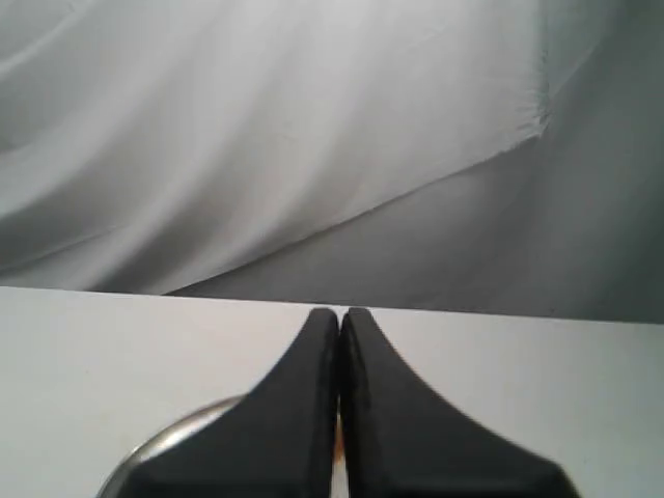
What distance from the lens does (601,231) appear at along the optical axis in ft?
3.100

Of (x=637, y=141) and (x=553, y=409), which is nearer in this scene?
(x=553, y=409)

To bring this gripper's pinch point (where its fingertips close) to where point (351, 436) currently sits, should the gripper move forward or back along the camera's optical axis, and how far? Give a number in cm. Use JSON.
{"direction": "back", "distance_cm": 2.7}

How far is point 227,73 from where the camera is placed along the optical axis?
968mm

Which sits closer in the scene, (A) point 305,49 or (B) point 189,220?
(A) point 305,49

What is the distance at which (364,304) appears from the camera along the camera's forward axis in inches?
44.36

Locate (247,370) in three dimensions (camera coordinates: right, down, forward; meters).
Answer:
(-0.107, 0.181, 0.657)

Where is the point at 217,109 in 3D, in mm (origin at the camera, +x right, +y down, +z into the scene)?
(-221, -233, 997)

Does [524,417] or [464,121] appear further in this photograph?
[464,121]

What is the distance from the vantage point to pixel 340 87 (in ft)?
3.065

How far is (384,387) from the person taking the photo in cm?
8.0

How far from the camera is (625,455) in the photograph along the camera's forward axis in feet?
1.567

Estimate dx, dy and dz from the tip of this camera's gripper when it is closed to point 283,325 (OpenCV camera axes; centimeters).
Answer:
(-7.2, 10.9, 64.2)

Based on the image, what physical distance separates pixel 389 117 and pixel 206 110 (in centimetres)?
35.7

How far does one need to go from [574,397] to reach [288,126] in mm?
662

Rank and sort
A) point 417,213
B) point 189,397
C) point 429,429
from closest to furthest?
point 429,429
point 189,397
point 417,213

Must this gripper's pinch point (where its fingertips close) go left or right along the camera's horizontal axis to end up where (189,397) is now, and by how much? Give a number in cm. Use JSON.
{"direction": "left", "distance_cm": 17.1}

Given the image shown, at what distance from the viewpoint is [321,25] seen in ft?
2.980

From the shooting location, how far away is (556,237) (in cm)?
96.9

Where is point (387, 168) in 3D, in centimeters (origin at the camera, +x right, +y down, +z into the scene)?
(10.8, -11.6, 97.8)

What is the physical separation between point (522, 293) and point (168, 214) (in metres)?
0.755

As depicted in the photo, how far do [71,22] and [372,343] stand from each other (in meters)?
1.145

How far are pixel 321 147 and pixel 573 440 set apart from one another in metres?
0.650

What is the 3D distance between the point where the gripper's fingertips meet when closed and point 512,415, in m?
0.490

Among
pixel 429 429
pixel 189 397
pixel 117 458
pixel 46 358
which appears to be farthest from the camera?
pixel 46 358

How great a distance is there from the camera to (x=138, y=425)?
0.575 metres

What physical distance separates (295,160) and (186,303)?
342 mm
